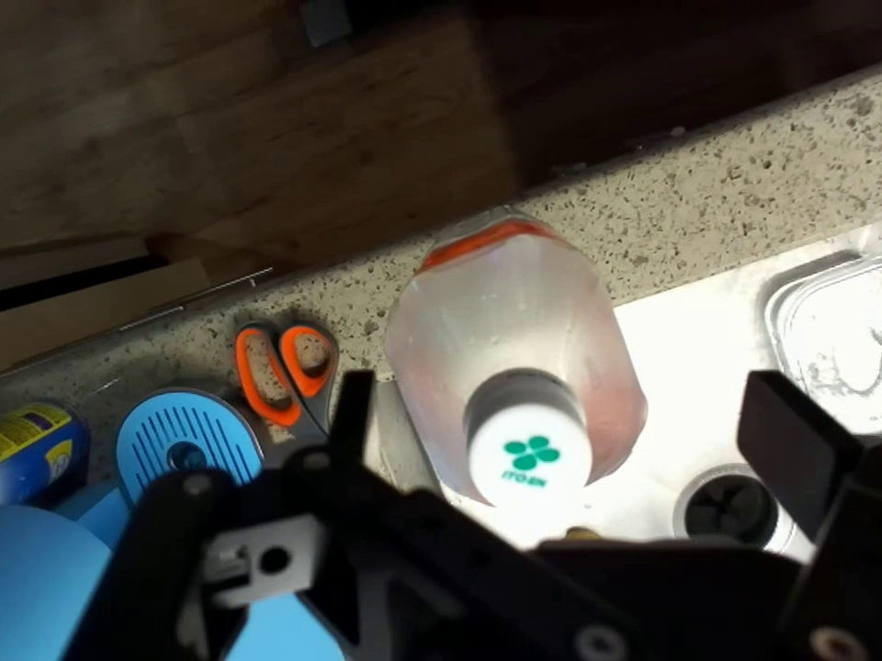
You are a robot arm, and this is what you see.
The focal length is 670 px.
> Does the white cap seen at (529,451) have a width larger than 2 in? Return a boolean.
false
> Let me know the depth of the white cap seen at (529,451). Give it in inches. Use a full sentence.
Relative to the camera, the white cap seen at (529,451) sits at a depth of 6.1 in.
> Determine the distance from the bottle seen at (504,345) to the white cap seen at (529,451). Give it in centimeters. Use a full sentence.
A straight line from the bottle seen at (504,345) to the white cap seen at (529,451) would be 4.0 cm long.
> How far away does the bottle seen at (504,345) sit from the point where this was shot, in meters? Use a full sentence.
Measured from the camera, the bottle seen at (504,345) is 0.188 m away.
